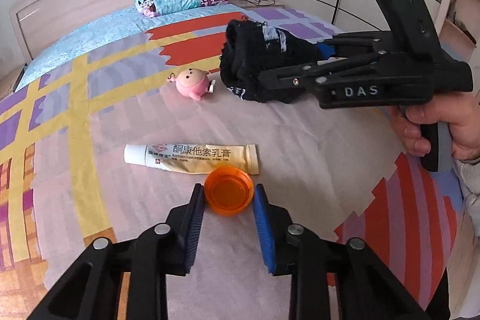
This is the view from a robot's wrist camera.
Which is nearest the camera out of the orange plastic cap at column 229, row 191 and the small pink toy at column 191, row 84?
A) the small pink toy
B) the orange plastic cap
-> B) the orange plastic cap
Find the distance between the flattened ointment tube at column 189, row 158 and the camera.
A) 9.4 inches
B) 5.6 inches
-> B) 5.6 inches
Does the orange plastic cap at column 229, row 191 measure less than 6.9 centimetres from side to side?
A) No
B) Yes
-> B) Yes
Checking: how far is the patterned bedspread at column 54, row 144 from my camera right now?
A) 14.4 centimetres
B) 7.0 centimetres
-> A) 14.4 centimetres
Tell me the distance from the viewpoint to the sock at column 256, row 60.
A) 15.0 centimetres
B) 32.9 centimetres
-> A) 15.0 centimetres
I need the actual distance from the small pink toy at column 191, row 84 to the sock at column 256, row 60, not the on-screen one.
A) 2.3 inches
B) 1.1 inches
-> A) 2.3 inches
